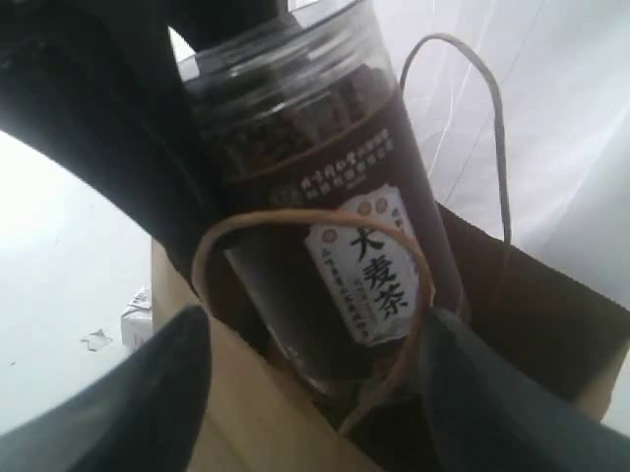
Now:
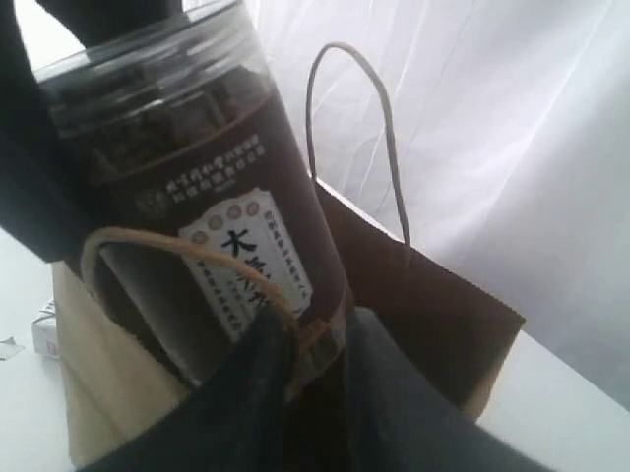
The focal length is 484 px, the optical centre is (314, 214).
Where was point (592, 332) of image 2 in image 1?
out of view
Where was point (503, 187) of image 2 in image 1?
[583, 181]
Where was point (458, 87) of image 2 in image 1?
[533, 77]
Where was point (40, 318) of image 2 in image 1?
[128, 311]
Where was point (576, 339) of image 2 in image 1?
out of view
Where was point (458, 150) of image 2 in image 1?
[532, 144]
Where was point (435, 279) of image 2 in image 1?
[539, 278]
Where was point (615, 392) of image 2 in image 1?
out of view
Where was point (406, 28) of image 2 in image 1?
[476, 18]
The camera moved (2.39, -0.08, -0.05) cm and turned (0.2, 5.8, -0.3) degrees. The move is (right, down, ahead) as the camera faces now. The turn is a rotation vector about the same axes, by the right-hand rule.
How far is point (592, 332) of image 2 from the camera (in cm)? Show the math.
Match in image 1: out of view, so can't triangulate
Depth by eye: about 66.0 cm
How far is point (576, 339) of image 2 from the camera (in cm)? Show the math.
Match in image 1: out of view, so can't triangulate
Depth by eye: about 67.8 cm
